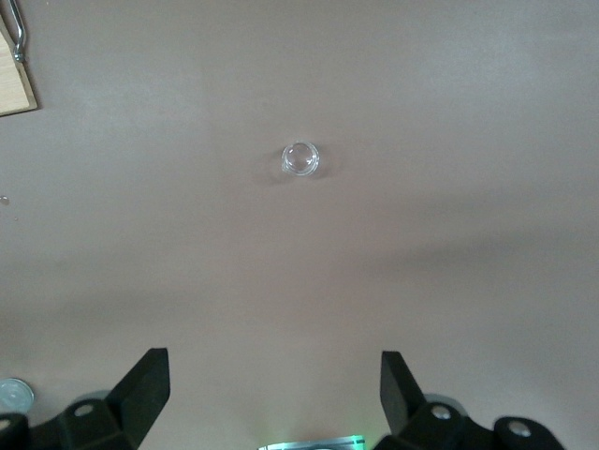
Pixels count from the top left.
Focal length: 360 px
Question: Straight-line distance, the surface at (225, 183) to the cup near (302, 159) in centimetres?
Answer: 12.1 centimetres

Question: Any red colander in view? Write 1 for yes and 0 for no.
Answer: 0

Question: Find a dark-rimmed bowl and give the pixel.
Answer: not in frame

